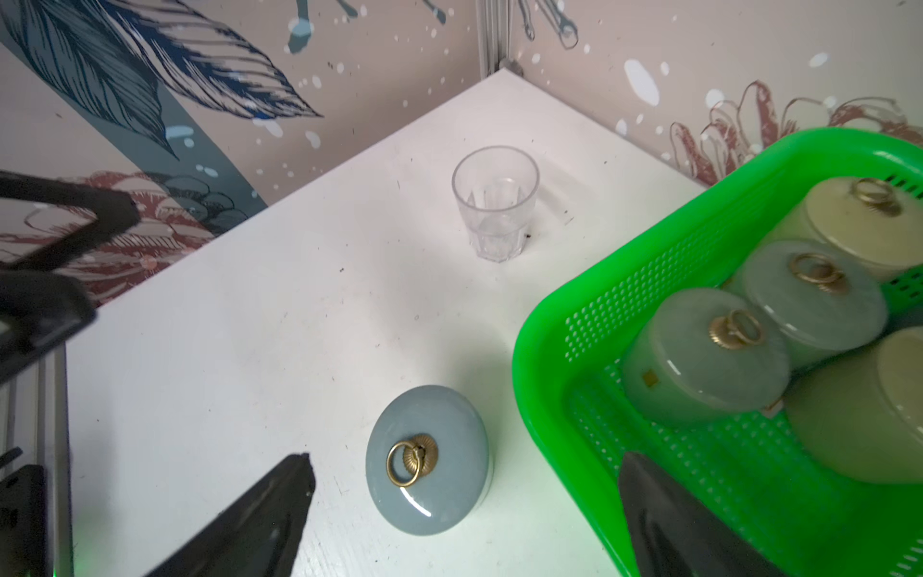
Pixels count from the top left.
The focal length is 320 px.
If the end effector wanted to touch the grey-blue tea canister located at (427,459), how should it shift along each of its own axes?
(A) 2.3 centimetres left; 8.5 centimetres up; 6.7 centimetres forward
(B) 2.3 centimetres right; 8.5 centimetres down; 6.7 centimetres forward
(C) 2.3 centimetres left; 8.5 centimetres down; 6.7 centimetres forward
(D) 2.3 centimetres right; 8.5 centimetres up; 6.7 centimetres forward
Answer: C
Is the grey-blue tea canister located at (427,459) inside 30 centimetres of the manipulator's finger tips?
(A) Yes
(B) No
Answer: A
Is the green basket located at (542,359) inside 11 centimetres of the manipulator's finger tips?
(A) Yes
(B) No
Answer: B
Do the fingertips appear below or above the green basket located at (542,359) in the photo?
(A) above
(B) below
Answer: B
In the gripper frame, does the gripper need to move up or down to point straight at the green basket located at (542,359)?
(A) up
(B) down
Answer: B
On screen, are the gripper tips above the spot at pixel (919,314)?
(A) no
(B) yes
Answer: A
